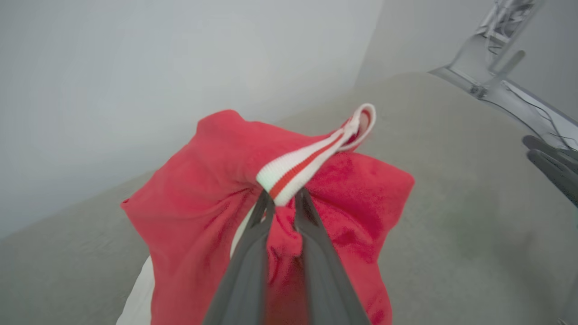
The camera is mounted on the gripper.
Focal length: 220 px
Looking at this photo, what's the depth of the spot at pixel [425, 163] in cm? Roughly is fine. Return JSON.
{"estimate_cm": 38}

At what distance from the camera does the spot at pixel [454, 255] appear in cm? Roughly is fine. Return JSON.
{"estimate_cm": 29}

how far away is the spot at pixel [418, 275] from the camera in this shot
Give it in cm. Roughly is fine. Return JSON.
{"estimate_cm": 27}

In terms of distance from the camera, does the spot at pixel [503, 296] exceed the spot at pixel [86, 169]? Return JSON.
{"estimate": false}

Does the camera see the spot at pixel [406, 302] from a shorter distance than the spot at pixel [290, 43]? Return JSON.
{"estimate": true}

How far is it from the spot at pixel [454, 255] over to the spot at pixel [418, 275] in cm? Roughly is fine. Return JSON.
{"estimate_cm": 7}

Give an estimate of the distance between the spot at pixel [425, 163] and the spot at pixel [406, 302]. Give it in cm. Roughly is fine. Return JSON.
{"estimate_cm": 23}

